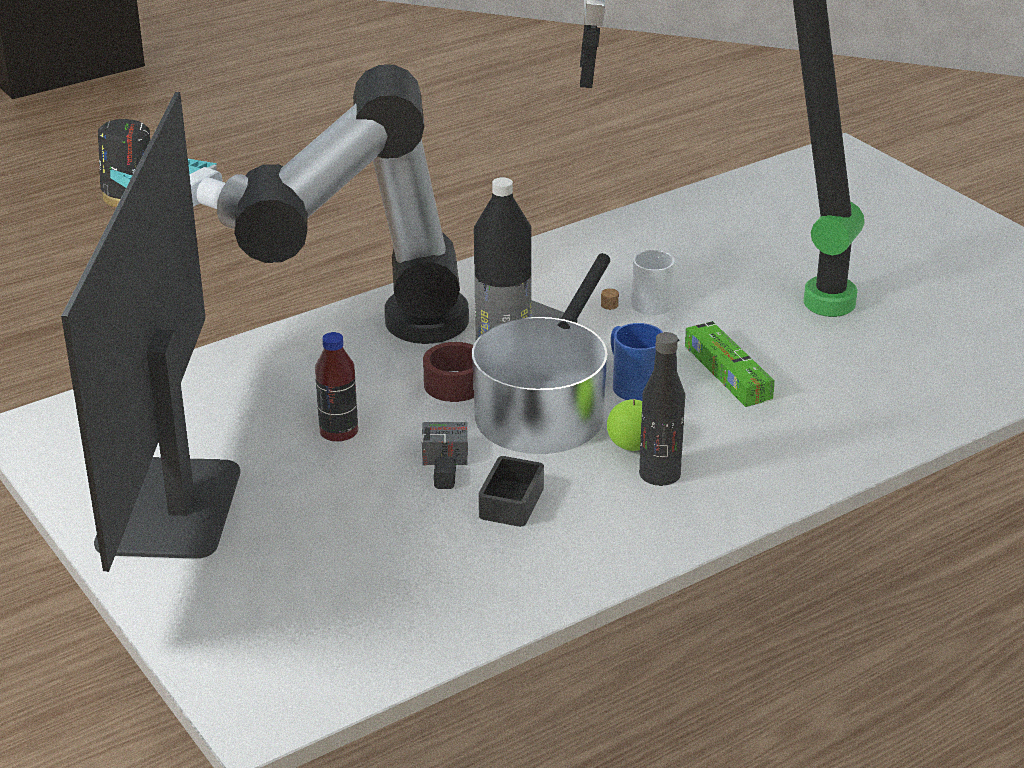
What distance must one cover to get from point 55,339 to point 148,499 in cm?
207.6

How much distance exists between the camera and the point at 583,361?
2.79 meters

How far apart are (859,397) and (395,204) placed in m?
0.77

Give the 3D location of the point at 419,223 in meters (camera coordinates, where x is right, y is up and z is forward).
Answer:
(-0.144, 0.250, 2.844)

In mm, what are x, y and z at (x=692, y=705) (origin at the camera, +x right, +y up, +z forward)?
(340, -606, 3452)

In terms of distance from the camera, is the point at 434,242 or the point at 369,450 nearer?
the point at 369,450

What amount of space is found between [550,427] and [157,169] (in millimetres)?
671

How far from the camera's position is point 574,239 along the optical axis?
3221mm

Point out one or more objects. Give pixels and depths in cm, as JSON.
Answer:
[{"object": "mug", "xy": [652, 282], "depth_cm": 297.3}, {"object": "pot", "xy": [542, 366], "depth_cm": 282.7}]

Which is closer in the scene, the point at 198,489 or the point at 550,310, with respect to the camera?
the point at 198,489

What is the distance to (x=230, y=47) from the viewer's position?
604.9cm

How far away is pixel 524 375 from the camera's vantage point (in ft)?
9.29

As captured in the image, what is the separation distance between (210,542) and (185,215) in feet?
1.54

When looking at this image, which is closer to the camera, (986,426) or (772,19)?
(986,426)

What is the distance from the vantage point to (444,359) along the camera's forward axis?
2.85 meters

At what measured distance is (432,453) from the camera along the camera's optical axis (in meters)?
2.65

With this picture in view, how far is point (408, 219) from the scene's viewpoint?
111.69 inches

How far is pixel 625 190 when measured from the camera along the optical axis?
5193mm
